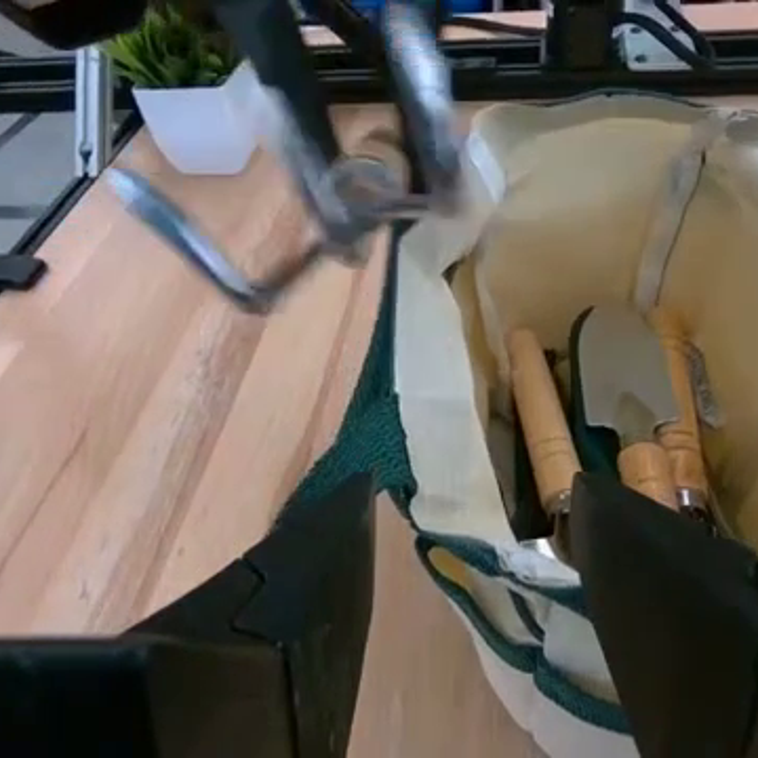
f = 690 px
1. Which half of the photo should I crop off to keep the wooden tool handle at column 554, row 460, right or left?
Left
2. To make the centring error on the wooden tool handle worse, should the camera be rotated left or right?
Left
